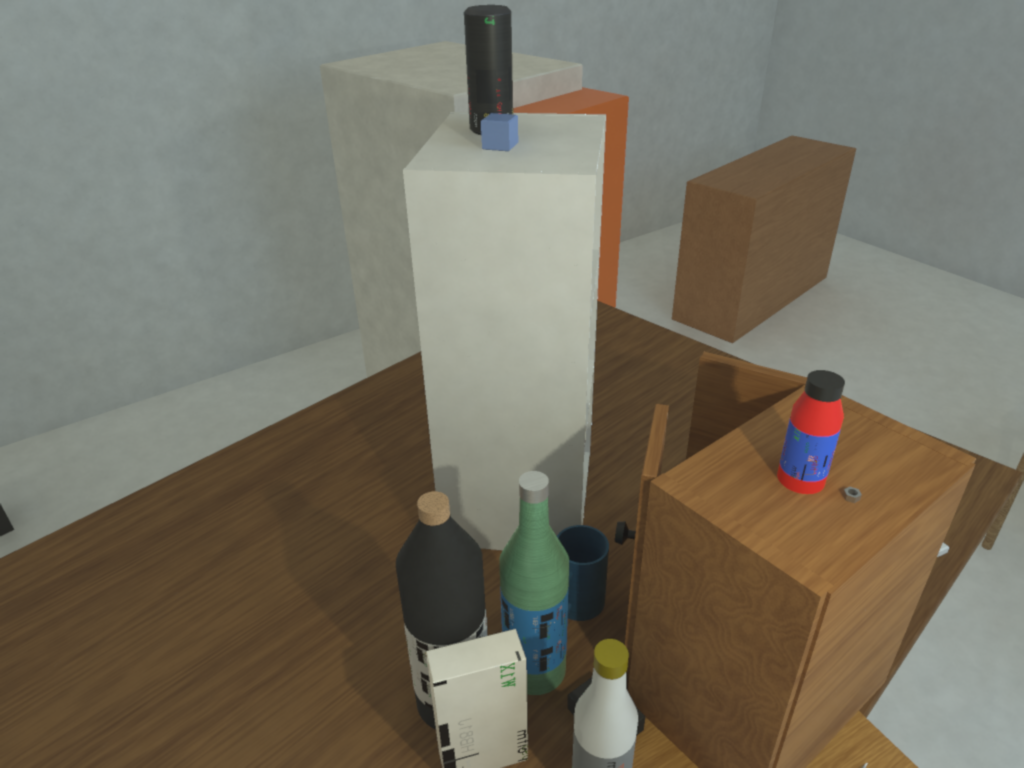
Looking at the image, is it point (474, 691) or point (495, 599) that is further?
point (495, 599)

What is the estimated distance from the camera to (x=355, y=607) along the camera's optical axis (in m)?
1.00

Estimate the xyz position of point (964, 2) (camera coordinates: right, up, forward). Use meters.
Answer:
(2.021, 1.704, 3.367)

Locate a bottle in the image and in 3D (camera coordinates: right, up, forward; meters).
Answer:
[438, 591], at (-0.071, -0.200, 0.725)

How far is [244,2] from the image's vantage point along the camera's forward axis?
2.60 m

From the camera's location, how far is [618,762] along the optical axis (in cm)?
71.4

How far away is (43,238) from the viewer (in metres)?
2.56

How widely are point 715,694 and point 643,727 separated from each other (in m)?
0.14

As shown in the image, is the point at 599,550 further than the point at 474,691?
Yes

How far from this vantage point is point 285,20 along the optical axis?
2699 mm

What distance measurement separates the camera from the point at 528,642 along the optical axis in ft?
2.75

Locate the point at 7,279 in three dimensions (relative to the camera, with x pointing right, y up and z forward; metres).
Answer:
(-1.709, 0.354, 2.554)

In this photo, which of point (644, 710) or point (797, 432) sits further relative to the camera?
point (644, 710)

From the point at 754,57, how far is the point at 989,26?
1178mm

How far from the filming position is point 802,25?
402.7 cm

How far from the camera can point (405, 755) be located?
0.83 meters

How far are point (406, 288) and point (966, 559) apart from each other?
1673 mm

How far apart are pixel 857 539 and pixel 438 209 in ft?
1.70
